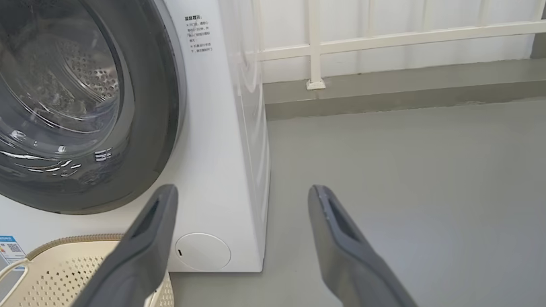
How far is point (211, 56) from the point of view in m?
0.401

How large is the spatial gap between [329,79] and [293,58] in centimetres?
18.4

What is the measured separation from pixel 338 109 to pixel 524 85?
60.4 centimetres

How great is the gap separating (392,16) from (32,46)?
1.067m

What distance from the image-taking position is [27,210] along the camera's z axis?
0.544m

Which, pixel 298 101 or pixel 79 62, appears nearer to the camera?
pixel 79 62

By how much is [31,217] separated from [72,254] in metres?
0.101

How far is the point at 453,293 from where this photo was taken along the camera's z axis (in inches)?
22.22

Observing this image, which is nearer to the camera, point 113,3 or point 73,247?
point 113,3

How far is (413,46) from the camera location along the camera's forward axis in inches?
49.12

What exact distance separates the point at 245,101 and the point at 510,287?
0.514 meters

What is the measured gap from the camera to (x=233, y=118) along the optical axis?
0.444 m

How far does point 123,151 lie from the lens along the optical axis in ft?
1.448

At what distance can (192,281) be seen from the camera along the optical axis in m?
0.611

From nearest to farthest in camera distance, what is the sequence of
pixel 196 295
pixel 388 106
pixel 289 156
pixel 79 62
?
pixel 79 62
pixel 196 295
pixel 289 156
pixel 388 106

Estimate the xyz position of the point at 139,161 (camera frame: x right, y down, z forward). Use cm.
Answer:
(-18.2, 1.2, 43.4)

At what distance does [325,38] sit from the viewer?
1159 mm

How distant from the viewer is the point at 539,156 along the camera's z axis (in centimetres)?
87.3

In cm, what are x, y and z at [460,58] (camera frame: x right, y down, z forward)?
(68.7, -35.1, 127.5)

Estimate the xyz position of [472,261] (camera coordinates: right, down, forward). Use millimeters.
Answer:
(344, 188, 615)

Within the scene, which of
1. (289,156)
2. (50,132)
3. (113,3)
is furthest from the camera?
(289,156)

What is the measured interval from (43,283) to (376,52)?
1224 millimetres
